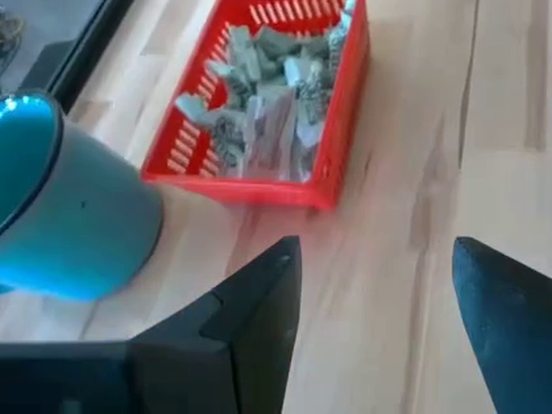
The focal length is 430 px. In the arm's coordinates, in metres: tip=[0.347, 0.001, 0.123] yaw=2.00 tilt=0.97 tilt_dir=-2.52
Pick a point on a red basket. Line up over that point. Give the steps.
Red basket: pixel (297, 5)
Where the gripper would land: (428, 352)
Offset right in the picture ~ -0.057 m
Offset up in the picture ~ 0.216 m
Picture right, in the arm's axes = (cos(yaw), sin(yaw)) = (cos(2.00), sin(2.00)) = (-0.416, 0.909)
Picture up, in the arm's axes = (-sin(yaw), cos(yaw)) = (-0.909, -0.416)
Move = offset right * picture right + offset up * picture up = -0.057 * (-0.416, 0.909) + 0.216 * (-0.909, -0.416) = (-0.173, -0.142) m
New position = tip + move = (0.347, 0.001) + (-0.173, -0.142) = (0.174, -0.141) m
Distance to move = sqrt((-0.173)**2 + (-0.142)**2) = 0.224 m
Lined up before the move (within 0.02 m)? 0.224 >= 0.02, so no
